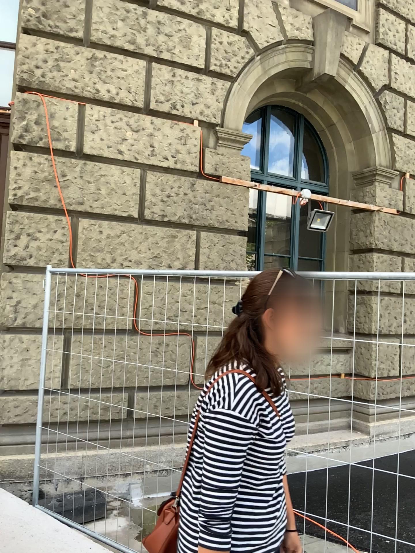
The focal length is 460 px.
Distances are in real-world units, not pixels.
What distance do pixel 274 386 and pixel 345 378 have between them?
40.0 inches

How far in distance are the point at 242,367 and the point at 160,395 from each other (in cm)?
307

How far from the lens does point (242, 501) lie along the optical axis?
1.23 metres

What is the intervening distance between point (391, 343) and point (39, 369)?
277 centimetres

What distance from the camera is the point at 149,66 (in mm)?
4293

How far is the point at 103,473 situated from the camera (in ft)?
13.0

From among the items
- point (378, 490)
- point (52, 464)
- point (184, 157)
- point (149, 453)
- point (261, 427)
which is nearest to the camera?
point (261, 427)

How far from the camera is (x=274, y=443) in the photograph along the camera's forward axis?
1.34 m

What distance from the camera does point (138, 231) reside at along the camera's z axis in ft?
13.8

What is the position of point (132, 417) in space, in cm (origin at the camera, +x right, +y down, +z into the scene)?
(-68, 126, 410)

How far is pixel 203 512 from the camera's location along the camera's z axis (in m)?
1.15

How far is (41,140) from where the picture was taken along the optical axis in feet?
12.8

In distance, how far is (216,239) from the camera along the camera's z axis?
455 cm

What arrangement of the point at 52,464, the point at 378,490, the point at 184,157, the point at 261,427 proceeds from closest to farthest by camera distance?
1. the point at 261,427
2. the point at 378,490
3. the point at 52,464
4. the point at 184,157

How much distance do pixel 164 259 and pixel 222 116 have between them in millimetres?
1563

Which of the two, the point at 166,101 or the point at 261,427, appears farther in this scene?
the point at 166,101

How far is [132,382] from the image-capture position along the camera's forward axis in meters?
4.13

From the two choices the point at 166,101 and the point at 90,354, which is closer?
the point at 90,354

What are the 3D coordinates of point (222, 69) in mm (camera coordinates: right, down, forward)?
(142, -2057, 4613)

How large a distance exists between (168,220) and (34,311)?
4.69ft

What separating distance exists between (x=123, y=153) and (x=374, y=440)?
3156mm

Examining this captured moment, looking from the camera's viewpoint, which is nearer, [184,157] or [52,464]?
[52,464]

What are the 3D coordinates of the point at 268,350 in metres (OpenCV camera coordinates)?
(0.17, 0.21, 1.32)
